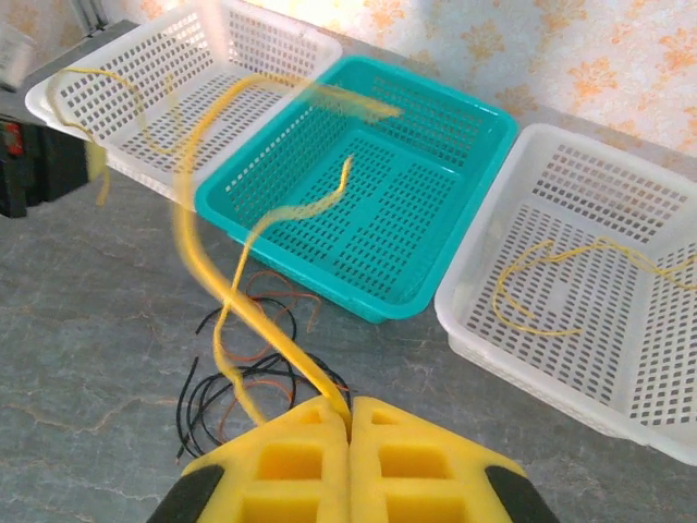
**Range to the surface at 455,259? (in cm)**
42 cm

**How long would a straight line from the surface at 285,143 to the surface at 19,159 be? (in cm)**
29 cm

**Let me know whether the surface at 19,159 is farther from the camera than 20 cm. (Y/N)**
Y

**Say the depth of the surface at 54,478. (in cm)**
38 cm

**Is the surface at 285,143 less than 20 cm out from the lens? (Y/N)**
N

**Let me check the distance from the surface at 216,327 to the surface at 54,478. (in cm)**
19 cm

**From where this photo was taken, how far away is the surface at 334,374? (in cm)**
45 cm

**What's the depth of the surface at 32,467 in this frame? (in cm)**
38 cm

